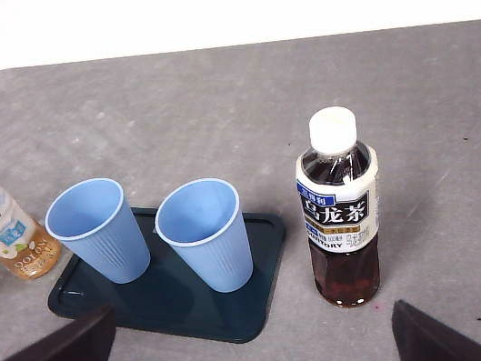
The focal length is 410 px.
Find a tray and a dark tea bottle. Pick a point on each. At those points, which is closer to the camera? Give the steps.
Tray: at (183, 305), depth ≈ 44.0 cm
Dark tea bottle: at (339, 218), depth ≈ 29.6 cm
Compare the depths: 29.6 < 44.0
Closer to the camera: dark tea bottle
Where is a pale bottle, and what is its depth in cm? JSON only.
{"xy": [2, 231], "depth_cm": 44.8}
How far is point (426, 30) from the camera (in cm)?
66.5
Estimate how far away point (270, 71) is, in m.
0.694
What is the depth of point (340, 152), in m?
0.267
